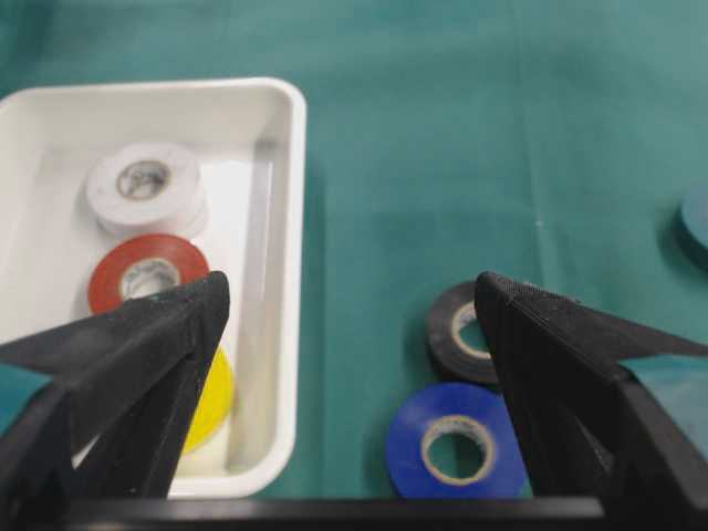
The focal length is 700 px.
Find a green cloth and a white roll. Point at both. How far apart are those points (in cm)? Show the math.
Green cloth: pixel (522, 138), depth: about 51.6 cm
White roll: pixel (144, 188), depth: about 49.2 cm
Gap across the image: about 27.4 cm
Depth gap = 51.6 - 49.2 = 2.4 cm
Distance = sqrt(gap across the image^2 + depth gap^2) = sqrt(27.4^2 + 2.4^2) = 27.5 cm
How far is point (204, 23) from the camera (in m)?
0.608
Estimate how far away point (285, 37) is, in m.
0.592
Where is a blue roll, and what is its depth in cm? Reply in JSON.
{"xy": [446, 408], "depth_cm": 38.3}
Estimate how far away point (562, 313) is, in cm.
12.6
